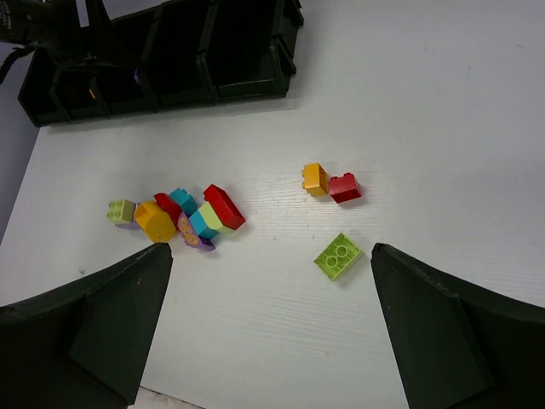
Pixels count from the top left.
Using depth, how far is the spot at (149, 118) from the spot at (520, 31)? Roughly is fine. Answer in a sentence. Between the spot at (149, 118) and the spot at (520, 31), the distance is 0.56 m.
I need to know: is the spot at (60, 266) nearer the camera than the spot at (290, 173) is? no
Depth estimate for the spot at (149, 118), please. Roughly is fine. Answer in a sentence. The estimated depth of the spot at (149, 118) from the camera is 0.62 m.
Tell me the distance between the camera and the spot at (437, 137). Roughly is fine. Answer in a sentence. The camera is separated from the spot at (437, 137) by 0.39 m.
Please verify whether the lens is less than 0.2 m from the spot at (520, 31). no
